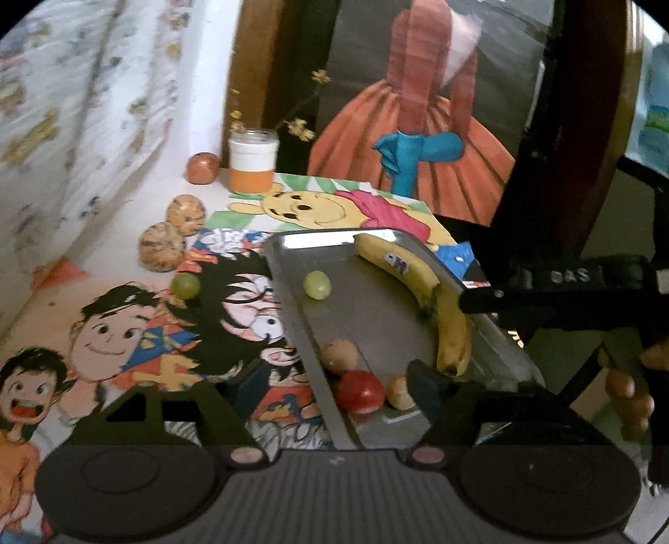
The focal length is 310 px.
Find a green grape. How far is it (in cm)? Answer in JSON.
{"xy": [317, 284], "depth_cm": 29.4}
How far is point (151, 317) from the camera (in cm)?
23.7
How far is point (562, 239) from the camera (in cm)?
71.8
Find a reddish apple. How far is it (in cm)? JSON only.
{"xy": [361, 393], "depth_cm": 19.3}
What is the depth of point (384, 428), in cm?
19.7
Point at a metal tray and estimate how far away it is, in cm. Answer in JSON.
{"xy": [370, 310], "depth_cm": 30.1}
